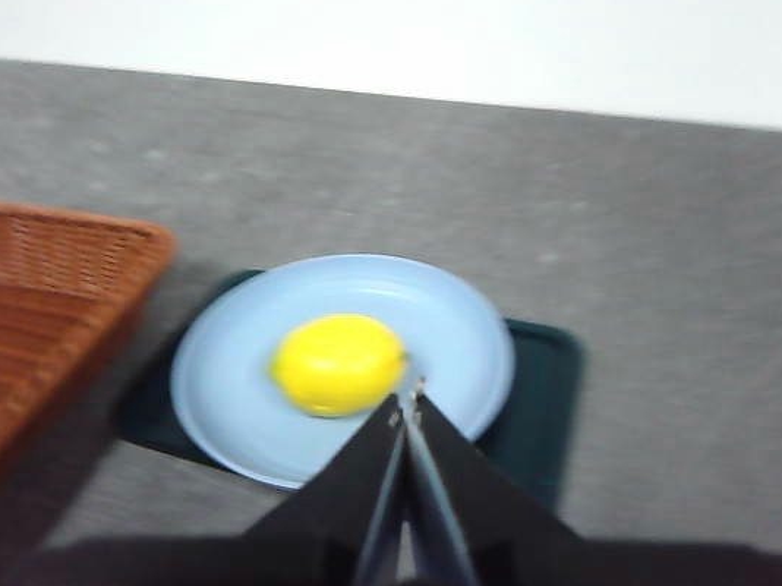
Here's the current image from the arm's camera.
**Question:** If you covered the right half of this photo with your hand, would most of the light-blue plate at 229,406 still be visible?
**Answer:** yes

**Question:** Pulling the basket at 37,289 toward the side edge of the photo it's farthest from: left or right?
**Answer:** right

